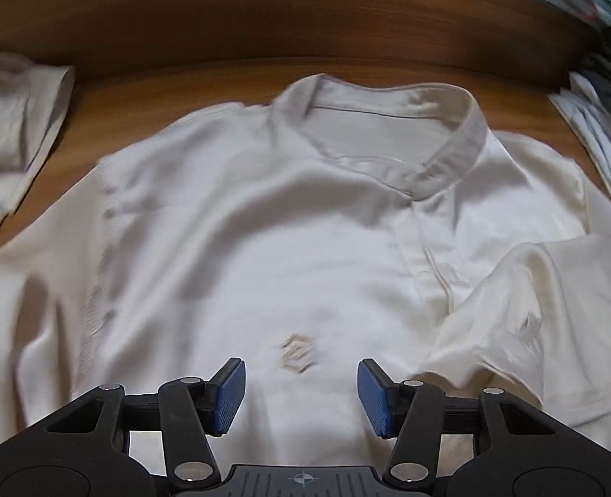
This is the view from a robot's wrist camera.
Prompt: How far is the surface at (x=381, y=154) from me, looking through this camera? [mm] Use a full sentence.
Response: The surface at (x=381, y=154) is at a depth of 276 millimeters.

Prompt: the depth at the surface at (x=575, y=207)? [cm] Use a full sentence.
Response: The estimated depth of the surface at (x=575, y=207) from the camera is 28.6 centimeters.

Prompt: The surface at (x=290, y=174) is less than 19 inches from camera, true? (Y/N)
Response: Y

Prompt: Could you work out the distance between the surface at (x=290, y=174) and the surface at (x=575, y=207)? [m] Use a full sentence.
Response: Taking depth into account, the surface at (x=290, y=174) and the surface at (x=575, y=207) are 0.279 meters apart.

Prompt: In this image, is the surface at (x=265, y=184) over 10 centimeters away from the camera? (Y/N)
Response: Y

